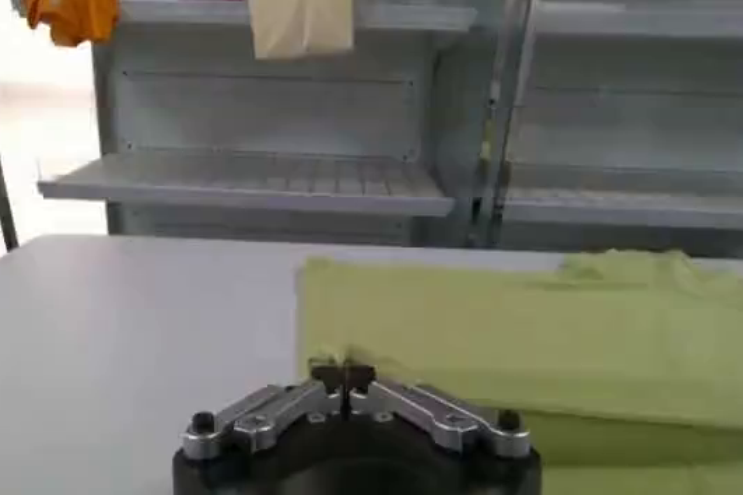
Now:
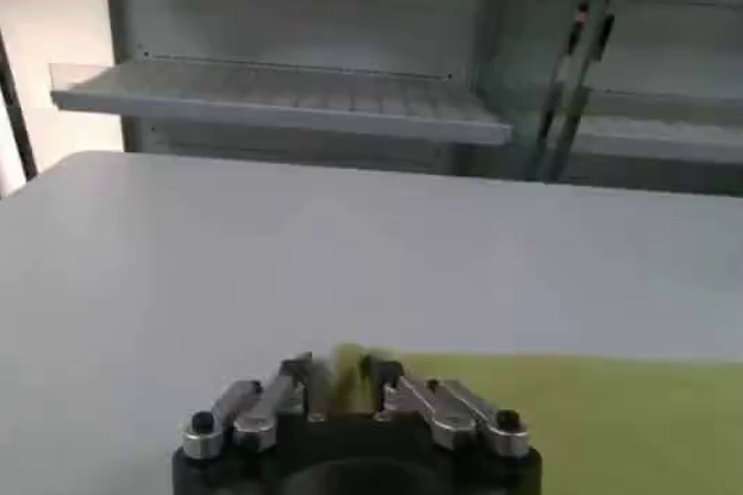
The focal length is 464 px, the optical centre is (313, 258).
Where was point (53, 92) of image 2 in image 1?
[40, 183]
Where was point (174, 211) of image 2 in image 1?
[118, 281]
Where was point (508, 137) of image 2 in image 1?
[451, 210]
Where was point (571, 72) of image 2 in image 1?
[494, 152]
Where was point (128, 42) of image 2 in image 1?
[114, 137]
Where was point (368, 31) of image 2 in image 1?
[329, 121]
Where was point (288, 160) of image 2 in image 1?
[262, 236]
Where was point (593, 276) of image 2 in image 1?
[465, 322]
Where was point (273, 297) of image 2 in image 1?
[184, 346]
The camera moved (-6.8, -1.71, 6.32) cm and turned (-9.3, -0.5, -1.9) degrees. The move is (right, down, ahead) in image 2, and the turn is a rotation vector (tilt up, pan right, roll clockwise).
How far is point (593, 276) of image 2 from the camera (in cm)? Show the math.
Same point in image 1: (465, 322)
Lens distortion: small
Corrected for the turn = (465, 322) rotated by (9.3, 0.5, 1.9) degrees = (467, 251)
Shift in x = 467 - 593 = -126 px
Pixels from centre = 467 - 313 = 154 px
Depth = (focal length × move right - pixels from centre × move ahead) / shift = (464 × (-6.8) - 154 × 6.32) / (-126) = (-3155.2 - 973.28) / (-126) = -4128.48 / (-126) = 32.8 cm
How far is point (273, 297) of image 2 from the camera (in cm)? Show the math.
Same point in image 1: (184, 346)
Lens distortion: small
Corrected for the turn = (184, 346) rotated by (9.3, 0.5, 1.9) degrees = (189, 265)
Shift in x = 189 - 273 = -84 px
Pixels from centre = 189 - 313 = -124 px
Depth = (focal length × move right - pixels from centre × move ahead) / shift = (464 × (-6.8) - (-124) × 6.32) / (-84) = (-3155.2 - (-783.68)) / (-84) = -2371.52 / (-84) = 28.2 cm
